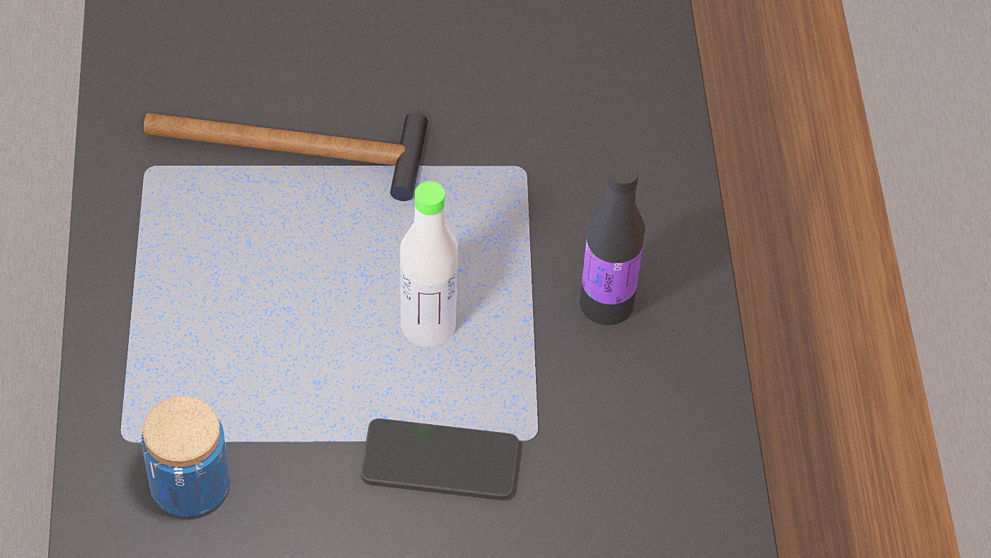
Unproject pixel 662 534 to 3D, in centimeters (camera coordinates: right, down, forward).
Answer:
(17.1, 26.2, 218.9)

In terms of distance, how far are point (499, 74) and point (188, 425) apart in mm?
657

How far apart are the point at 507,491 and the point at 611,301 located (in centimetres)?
24.6

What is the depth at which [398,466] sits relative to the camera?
87.16 inches

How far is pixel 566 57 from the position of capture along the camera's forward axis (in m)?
2.565

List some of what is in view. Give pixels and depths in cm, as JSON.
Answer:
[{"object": "hammer", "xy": [308, 144], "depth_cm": 244.2}, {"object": "jar", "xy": [185, 456], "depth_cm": 209.4}]

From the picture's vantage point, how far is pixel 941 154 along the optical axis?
11.322 feet

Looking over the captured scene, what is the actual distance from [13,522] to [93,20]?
2.641 ft

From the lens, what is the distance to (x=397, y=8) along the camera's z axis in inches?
102.47

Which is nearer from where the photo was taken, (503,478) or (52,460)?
(503,478)

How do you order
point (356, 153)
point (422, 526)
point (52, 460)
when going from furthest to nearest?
point (52, 460)
point (356, 153)
point (422, 526)

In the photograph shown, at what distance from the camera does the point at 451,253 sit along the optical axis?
2.204 metres

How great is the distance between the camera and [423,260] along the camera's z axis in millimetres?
2192

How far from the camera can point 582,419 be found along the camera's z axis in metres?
2.267

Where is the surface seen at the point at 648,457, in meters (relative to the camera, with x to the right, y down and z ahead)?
(0.161, 0.187, 2.242)

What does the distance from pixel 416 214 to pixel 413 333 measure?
0.611ft

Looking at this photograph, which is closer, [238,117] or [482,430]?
[482,430]

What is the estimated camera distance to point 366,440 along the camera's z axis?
223.2cm
